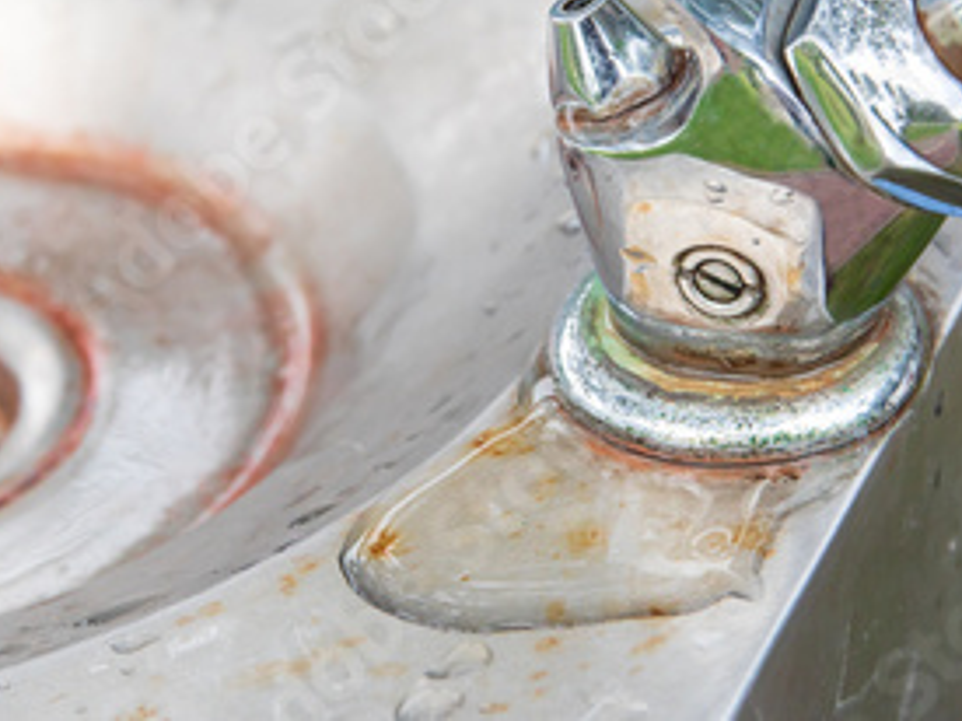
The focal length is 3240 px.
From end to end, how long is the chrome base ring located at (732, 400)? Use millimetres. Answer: Maybe 49 mm.
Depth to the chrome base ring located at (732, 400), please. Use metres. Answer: Roughly 0.441 m from the viewpoint.
